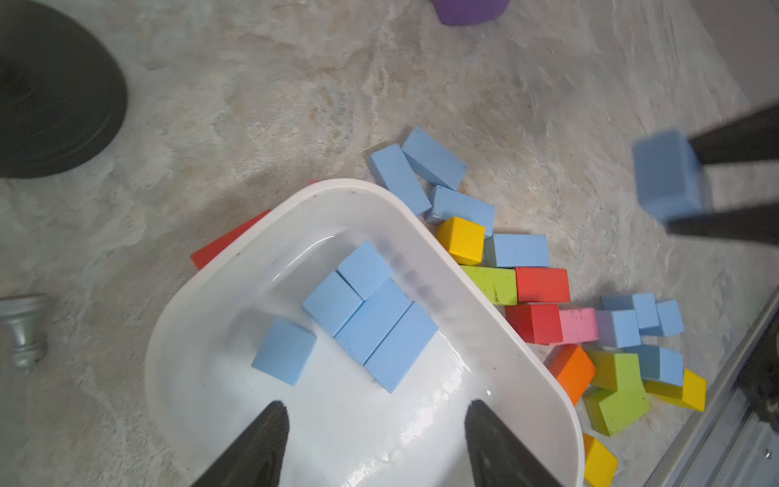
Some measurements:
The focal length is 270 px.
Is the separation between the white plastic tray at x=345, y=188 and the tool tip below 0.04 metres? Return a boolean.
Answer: False
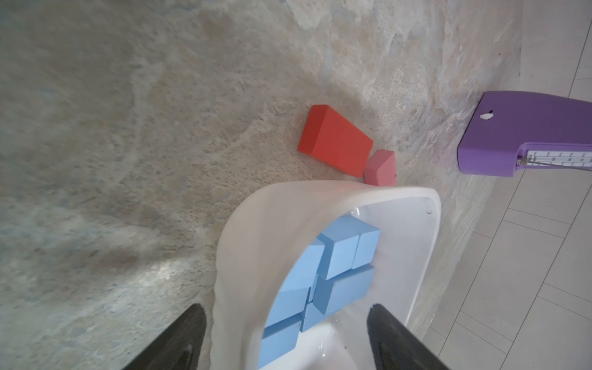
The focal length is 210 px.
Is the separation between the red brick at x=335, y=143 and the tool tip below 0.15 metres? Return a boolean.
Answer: True
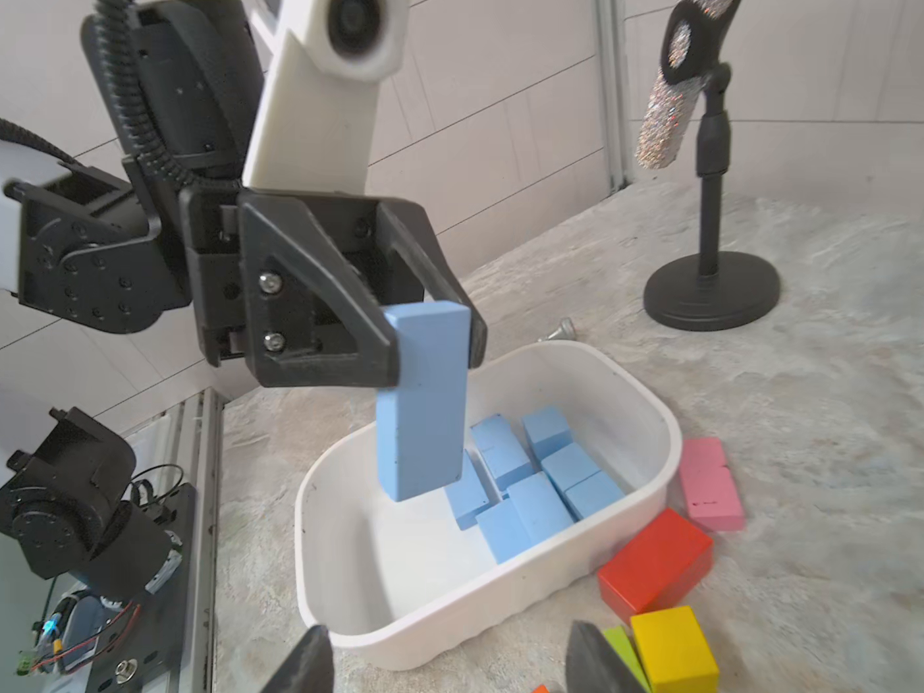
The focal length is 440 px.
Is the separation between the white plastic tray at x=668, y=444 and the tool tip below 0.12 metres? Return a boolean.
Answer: False
